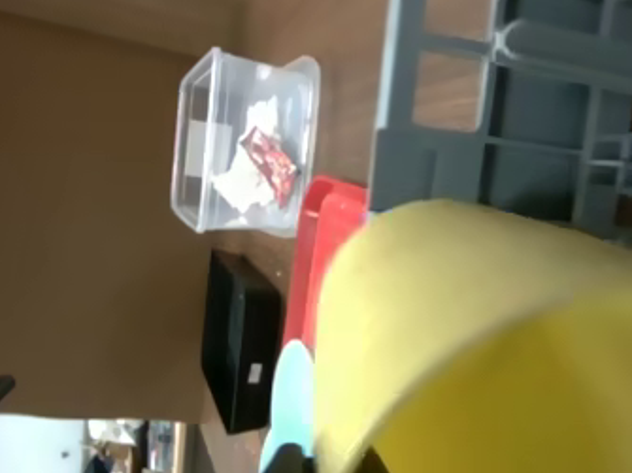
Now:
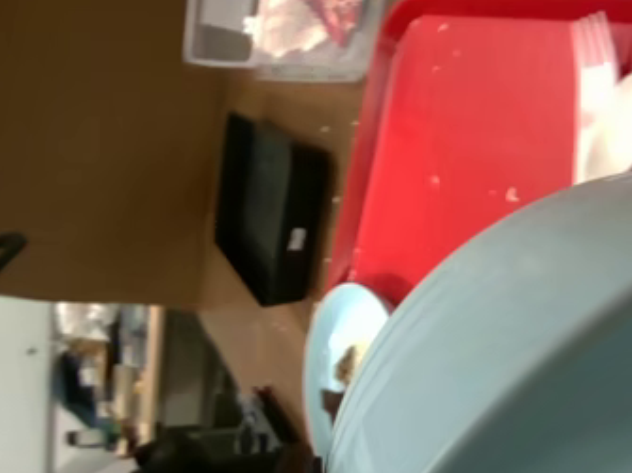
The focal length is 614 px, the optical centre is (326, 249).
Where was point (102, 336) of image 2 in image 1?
[129, 440]
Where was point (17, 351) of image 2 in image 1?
[52, 454]
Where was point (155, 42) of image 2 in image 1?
[156, 183]
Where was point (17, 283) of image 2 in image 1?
[30, 404]
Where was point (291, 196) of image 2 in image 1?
[246, 336]
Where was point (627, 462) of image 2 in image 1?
out of view
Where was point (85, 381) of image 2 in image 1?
out of view
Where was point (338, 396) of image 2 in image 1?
out of view
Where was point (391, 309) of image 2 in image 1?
hidden
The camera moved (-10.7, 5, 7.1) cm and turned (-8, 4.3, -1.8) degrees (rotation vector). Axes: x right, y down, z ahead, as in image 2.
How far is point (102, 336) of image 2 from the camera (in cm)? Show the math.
In image 1: (129, 440)
Lens distortion: small
Without the rotation = (129, 440) rotated by (8, -4.3, 1.8) degrees = (80, 346)
Shift in x = 80 - 102 = -22 px
Pixels from centre = 80 - 326 = -246 px
Depth = (focal length * move right - pixels from centre * move ahead) / shift = (614 * (-10.7) - (-246) * 7.1) / (-22) = (-6569.8 - (-1746.6)) / (-22) = -4823.2 / (-22) = 219.2 cm
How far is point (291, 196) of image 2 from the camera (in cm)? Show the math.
In image 1: (246, 336)
Lens distortion: small
Without the rotation = (246, 336) rotated by (8, -4.3, 1.8) degrees = (198, 247)
Shift in x = 198 - 291 = -93 px
Pixels from centre = 198 - 326 = -128 px
Depth = (focal length * move right - pixels from centre * move ahead) / shift = (614 * (-10.7) - (-128) * 7.1) / (-93) = (-6569.8 - (-908.8)) / (-93) = -5661 / (-93) = 60.9 cm
